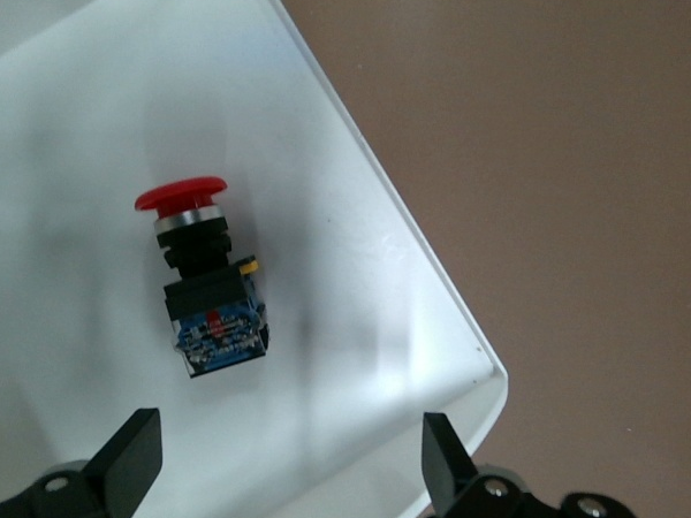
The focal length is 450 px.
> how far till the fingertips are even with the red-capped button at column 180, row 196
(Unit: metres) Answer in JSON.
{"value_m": 0.031}
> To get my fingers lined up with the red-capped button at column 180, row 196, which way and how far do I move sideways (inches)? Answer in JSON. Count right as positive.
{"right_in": -1.9}
